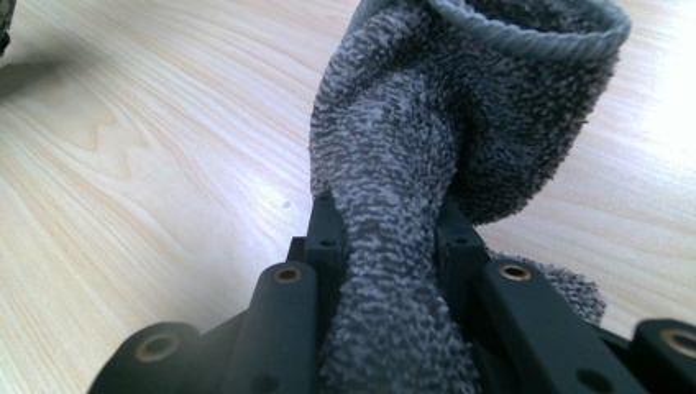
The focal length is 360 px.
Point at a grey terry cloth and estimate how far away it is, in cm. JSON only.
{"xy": [465, 81], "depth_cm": 8.6}
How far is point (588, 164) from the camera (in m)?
0.177
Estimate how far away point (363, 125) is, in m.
0.087
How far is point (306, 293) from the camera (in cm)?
6.4
